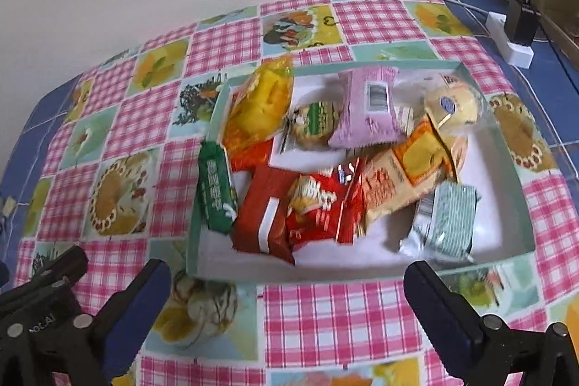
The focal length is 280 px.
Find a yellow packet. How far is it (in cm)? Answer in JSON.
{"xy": [261, 107], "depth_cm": 24.6}
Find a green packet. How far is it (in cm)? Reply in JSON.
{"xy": [217, 192], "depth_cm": 22.1}
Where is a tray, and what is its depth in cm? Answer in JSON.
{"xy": [502, 231], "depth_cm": 19.4}
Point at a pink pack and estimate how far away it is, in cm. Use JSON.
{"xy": [367, 122], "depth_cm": 21.4}
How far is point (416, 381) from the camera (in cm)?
15.5
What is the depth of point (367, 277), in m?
0.207
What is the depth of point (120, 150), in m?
0.348
